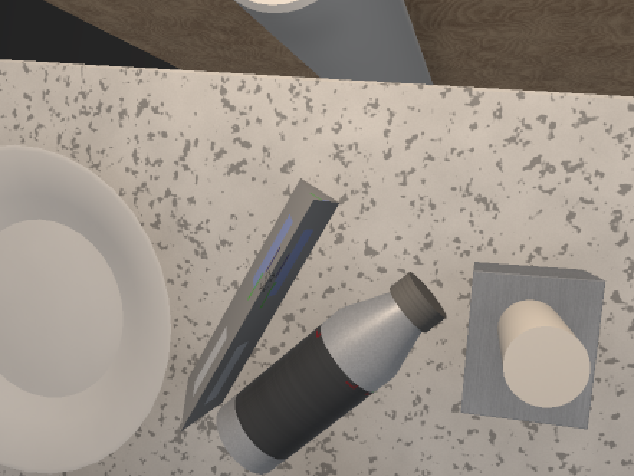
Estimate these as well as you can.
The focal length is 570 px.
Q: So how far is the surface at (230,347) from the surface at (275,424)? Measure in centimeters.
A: 4.6
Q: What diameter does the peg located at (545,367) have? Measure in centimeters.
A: 2.7
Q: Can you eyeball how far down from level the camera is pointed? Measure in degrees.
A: 74
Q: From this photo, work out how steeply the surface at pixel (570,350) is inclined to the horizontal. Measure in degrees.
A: 0
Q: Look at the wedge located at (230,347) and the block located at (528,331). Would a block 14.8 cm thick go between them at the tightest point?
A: No.
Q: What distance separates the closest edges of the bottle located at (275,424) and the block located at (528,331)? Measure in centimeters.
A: 1.1
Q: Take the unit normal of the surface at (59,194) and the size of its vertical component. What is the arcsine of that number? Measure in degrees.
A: 64
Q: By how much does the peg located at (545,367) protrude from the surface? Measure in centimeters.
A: 6.4
